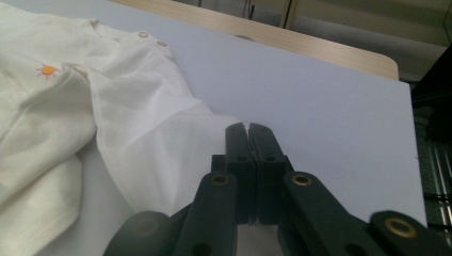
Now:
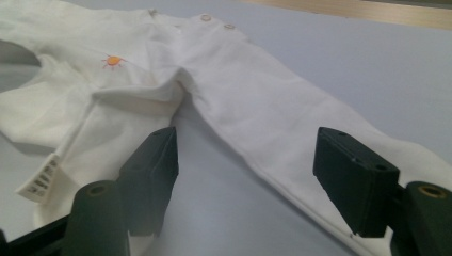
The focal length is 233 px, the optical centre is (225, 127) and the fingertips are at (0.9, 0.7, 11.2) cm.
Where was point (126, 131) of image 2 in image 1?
[51, 138]
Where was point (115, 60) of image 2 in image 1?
[50, 70]
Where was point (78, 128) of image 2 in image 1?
[3, 135]
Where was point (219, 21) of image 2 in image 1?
[154, 39]
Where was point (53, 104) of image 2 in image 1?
out of view
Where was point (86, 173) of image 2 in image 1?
[10, 174]
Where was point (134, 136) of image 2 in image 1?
[59, 141]
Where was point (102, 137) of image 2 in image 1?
[27, 142]
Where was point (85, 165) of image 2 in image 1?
[9, 167]
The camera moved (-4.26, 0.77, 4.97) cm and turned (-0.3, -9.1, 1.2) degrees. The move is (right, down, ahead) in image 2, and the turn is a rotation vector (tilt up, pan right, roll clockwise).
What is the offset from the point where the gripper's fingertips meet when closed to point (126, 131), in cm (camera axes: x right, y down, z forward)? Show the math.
In image 1: (51, 138)
Lens distortion: small
With the camera's turn undone = (51, 138) rotated by (0.3, 9.1, -1.2) degrees = (103, 139)
Shift in x = 103 - 126 = -23 px
Pixels from centre = 103 - 225 = -122 px
Depth = (focal length × move right - pixels from centre × move ahead) / shift = (233 × (-4.26) - (-122) × 4.97) / (-23) = (-992.58 - (-606.34)) / (-23) = -386.24 / (-23) = 16.8 cm
Right of the camera = (x - centre x) × depth / focal length = (126 - 225) × 16.8 / 233 = -7.1 cm
Down from the camera = (y - centre y) × depth / focal length = (131 - 127) × 16.8 / 233 = 0.3 cm
From the fingertips = (right, down, depth) - fingertips = (-7.1, 0.3, 16.8) - (0.9, 0.7, 11.2) = (-8.0, -0.4, 5.6) cm
Would closing now pinch that exact spot? no
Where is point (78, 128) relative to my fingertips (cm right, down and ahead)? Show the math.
In image 1: (3, 135)
Lens distortion: small
With the camera's turn undone = (3, 135) rotated by (0.3, 9.1, -1.2) degrees = (65, 137)
Shift in x = 65 - 78 = -13 px
Pixels from centre = 65 - 225 = -160 px
Depth = (focal length × move right - pixels from centre × move ahead) / shift = (233 × (-4.26) - (-160) × 4.97) / (-13) = (-992.58 - (-795.2)) / (-13) = -197.38 / (-13) = 15.2 cm
Right of the camera = (x - centre x) × depth / focal length = (78 - 225) × 15.2 / 233 = -9.6 cm
Down from the camera = (y - centre y) × depth / focal length = (128 - 127) × 15.2 / 233 = 0.1 cm
From the fingertips = (right, down, depth) - fingertips = (-9.6, 0.1, 15.2) - (0.9, 0.7, 11.2) = (-10.5, -0.6, 4.0) cm
Would closing now pinch that exact spot? no
